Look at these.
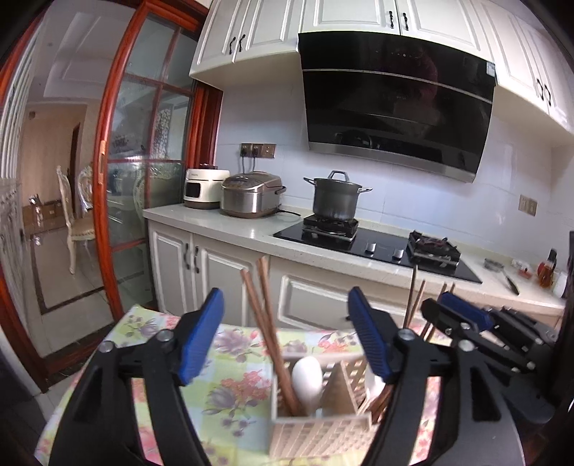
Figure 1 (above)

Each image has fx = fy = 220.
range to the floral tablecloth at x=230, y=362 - 0.34 m
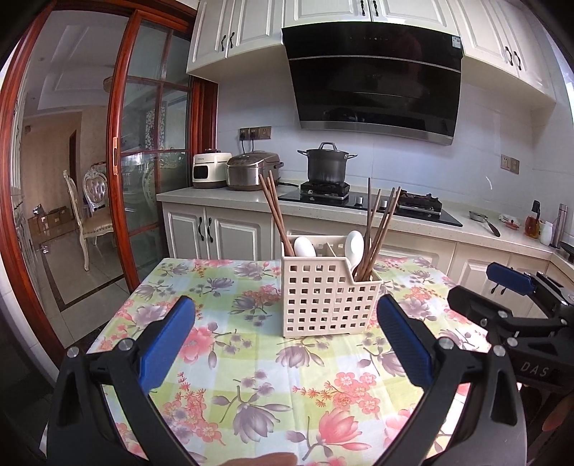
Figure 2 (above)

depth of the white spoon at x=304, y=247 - 0.33 m
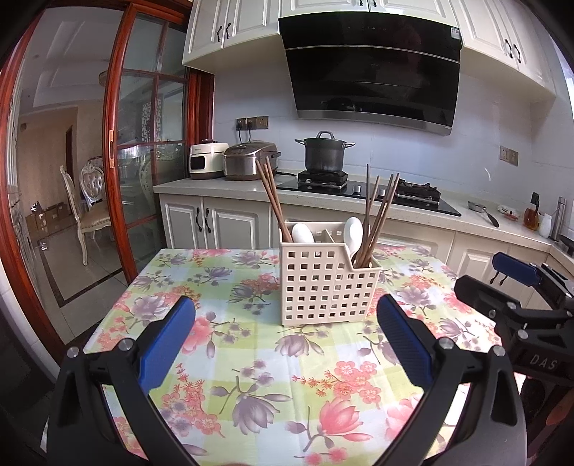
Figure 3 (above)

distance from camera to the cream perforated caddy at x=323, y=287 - 0.30 m
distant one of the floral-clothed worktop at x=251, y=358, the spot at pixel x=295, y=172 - The spot at pixel x=295, y=172
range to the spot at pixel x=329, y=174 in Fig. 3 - 0.98 m
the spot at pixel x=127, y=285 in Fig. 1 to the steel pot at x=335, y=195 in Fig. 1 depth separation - 0.31 m
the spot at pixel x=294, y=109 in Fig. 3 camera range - 1.25 m
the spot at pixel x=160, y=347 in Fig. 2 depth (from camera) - 0.07 m
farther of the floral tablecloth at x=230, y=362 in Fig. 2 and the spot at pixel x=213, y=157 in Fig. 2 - The spot at pixel x=213, y=157 in Fig. 2
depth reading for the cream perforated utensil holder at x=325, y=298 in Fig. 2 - 0.30 m
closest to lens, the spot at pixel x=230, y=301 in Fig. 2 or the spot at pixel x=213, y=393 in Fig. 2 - The spot at pixel x=213, y=393 in Fig. 2
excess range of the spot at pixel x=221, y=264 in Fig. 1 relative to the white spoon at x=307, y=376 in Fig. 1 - 0.68 m
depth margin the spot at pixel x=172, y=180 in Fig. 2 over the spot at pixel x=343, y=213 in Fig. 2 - 0.68 m
